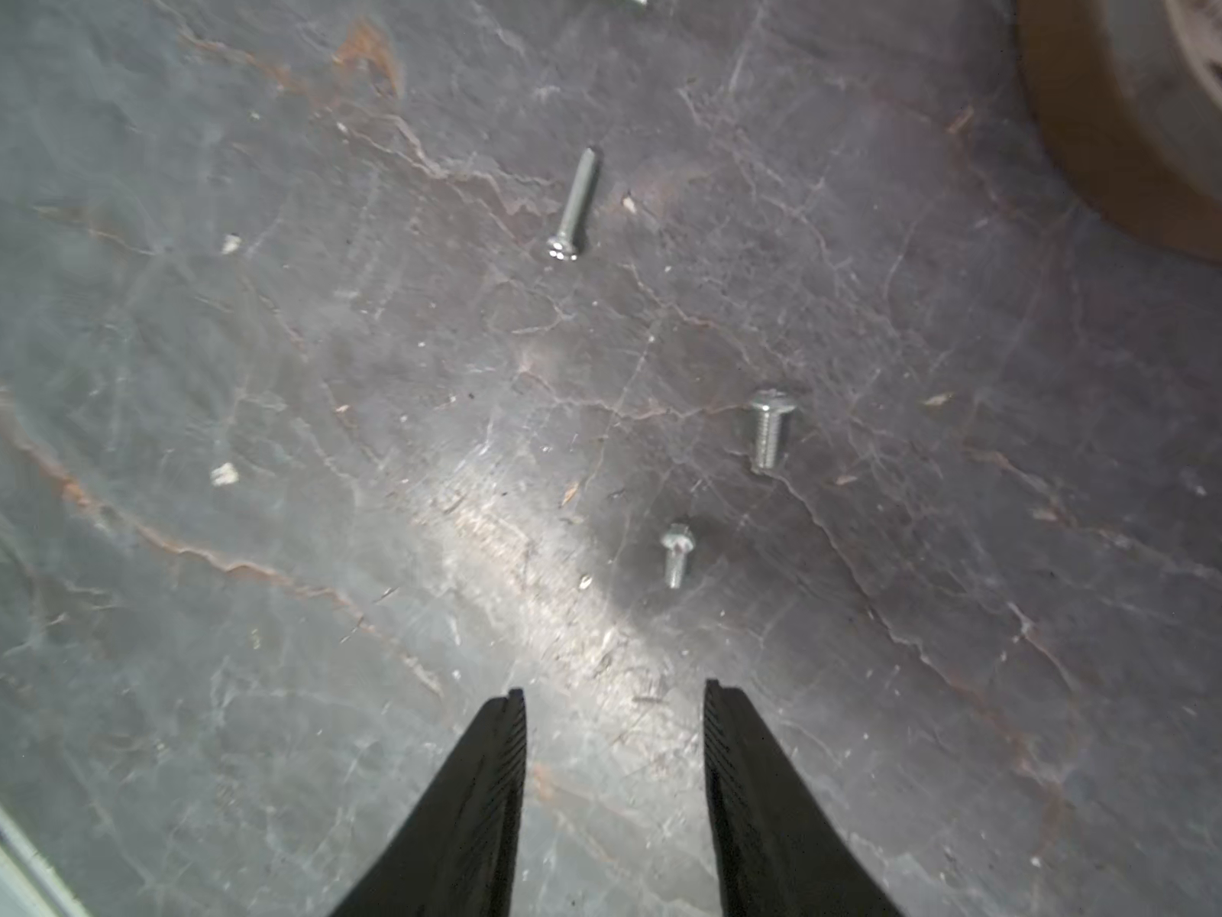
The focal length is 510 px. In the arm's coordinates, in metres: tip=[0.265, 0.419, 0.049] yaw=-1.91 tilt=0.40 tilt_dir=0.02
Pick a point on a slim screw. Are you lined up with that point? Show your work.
Slim screw: at (679, 542)
Going straight down, the gripper lands at: (638, 645)
Gap right in the image ≈ 0.009 m
Gap up in the image ≈ 0.025 m
Image right, in the arm's axes = (cos(yaw), sin(yaw)) = (cos(-1.91), sin(-1.91)) = (-0.333, -0.943)
Image up, in the arm's axes = (-sin(yaw), cos(yaw)) = (0.943, -0.333)
Move = gap right × image right + gap up × image up = 0.009 × (-0.333, -0.943) + 0.025 × (0.943, -0.333) = (0.021, -0.017) m
Goal = tip + move = (0.265, 0.419) + (0.021, -0.017) = (0.286, 0.402) m
Length of the move = √(0.021² + (-0.017)²) = 0.027 m
Lined up (within 0.02 m)? 0.027 ≥ 0.02, so no
